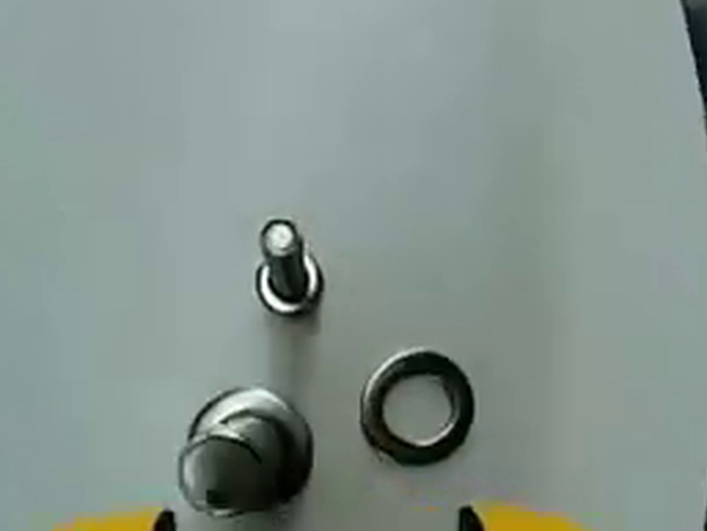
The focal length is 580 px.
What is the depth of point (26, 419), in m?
0.179
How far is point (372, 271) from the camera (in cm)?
18.9
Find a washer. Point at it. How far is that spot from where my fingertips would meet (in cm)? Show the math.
Where the fingertips would meet: pixel (297, 480), depth ≈ 12.4 cm
Washer: pixel (411, 364), depth ≈ 18.1 cm
Ahead = object depth - fingertip depth = 18.1 - 12.4 = 5.7 cm
Right of the fingertips ≈ 3.5 cm
Down from the fingertips ≈ -1.6 cm
Distance = √(ahead² + right² + down²) = √(5.7² + 3.5² + (-1.6)²) = 6.9 cm
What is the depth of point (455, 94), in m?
0.203
